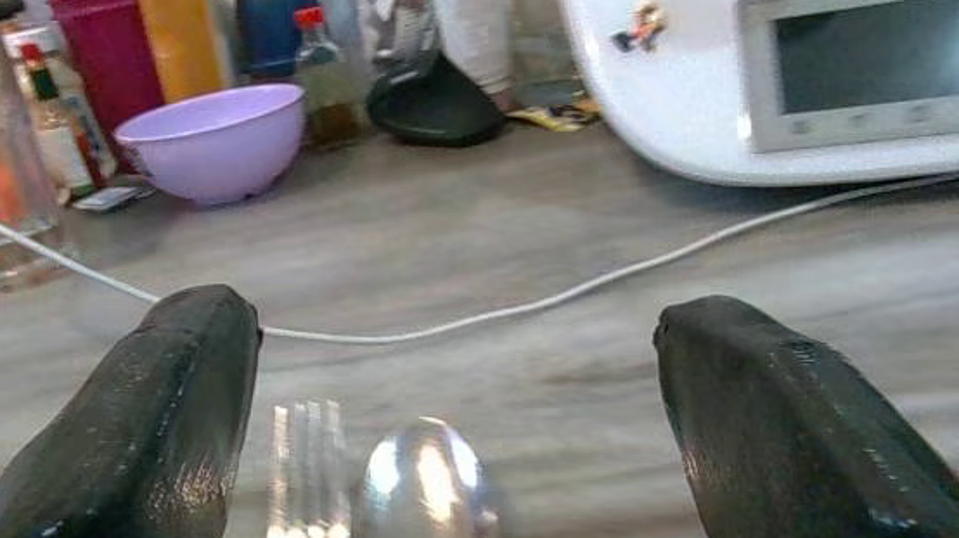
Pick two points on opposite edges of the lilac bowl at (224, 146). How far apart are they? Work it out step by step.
Actual size ~ 12.1 cm
Endpoints: (138, 167), (301, 129)
Apparent size = sqrt((301 - 138)**2 + (167 - 129)**2) = 167 px
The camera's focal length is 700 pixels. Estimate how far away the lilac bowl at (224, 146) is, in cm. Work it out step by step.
Depth = focal length * actual size / apparent size = 700 * 12.1 / 167 = 50.7 cm
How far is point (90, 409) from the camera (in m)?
0.066
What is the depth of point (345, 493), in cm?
21.3
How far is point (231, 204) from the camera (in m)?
0.525
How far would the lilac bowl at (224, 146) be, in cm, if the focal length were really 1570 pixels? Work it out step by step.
Depth = focal length * actual size / apparent size = 1570 * 12.1 / 167 = 113.8 cm
